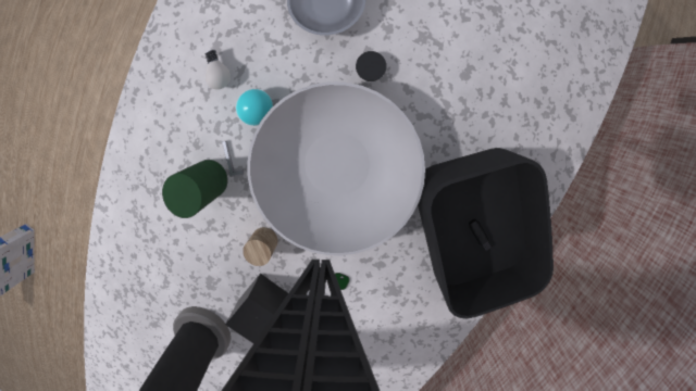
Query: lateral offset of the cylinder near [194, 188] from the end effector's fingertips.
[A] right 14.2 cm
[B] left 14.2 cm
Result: B
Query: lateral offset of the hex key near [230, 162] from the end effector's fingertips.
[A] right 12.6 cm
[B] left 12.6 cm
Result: B
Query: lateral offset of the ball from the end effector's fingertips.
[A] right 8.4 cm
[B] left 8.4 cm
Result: B
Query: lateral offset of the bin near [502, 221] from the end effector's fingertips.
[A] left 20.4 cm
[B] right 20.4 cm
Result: B
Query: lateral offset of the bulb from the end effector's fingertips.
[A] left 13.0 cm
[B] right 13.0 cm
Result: A
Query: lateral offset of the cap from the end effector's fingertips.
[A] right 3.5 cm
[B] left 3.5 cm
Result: A
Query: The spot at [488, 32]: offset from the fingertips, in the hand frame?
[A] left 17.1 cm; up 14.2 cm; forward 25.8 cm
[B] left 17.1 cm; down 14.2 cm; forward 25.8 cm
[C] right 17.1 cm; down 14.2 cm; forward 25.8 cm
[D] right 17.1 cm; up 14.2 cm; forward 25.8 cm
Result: D
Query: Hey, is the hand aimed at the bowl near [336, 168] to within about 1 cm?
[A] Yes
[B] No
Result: B
